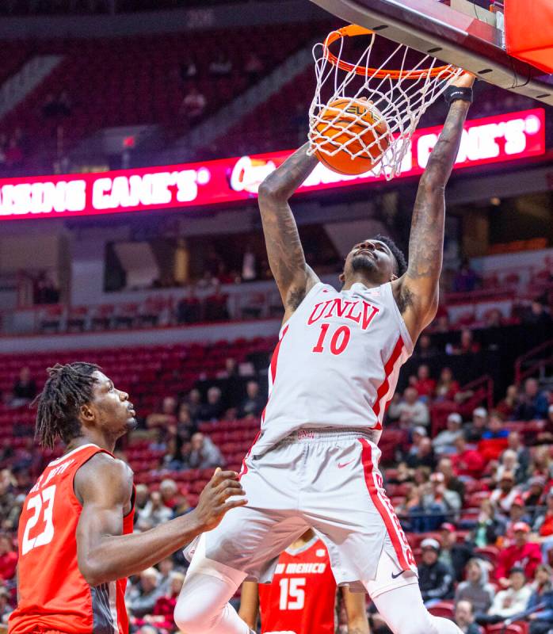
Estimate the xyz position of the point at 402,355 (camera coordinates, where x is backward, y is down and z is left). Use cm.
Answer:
(-428, 15, -50)

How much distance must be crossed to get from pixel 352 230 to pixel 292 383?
57.8 feet

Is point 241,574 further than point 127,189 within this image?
No

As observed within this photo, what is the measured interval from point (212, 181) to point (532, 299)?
5.62 metres

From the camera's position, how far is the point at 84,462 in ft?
11.6

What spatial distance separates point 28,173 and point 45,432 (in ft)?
54.3

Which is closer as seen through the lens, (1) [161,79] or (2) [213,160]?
(2) [213,160]

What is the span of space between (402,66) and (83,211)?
558 inches

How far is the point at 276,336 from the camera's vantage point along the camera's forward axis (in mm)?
19562

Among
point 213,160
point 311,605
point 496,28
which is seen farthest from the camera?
point 213,160

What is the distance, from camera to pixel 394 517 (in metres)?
3.91

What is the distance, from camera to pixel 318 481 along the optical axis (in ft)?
13.0

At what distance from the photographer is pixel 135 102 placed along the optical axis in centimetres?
2334

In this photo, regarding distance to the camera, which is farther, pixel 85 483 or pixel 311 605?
pixel 311 605

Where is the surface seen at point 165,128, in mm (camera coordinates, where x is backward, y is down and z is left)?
(-22203, -3895, 2304)

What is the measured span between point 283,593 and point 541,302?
11462 millimetres

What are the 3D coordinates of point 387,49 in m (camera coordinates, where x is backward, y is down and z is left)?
(-17.55, -4.37, -1.81)

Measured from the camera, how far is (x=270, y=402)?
4.25 metres

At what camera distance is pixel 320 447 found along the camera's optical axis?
402 cm

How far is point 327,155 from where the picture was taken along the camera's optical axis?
4.47 metres

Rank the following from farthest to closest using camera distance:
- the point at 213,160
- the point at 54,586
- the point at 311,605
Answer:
the point at 213,160 > the point at 311,605 > the point at 54,586

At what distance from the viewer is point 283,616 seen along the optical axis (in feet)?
18.5

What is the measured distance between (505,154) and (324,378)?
11714 mm
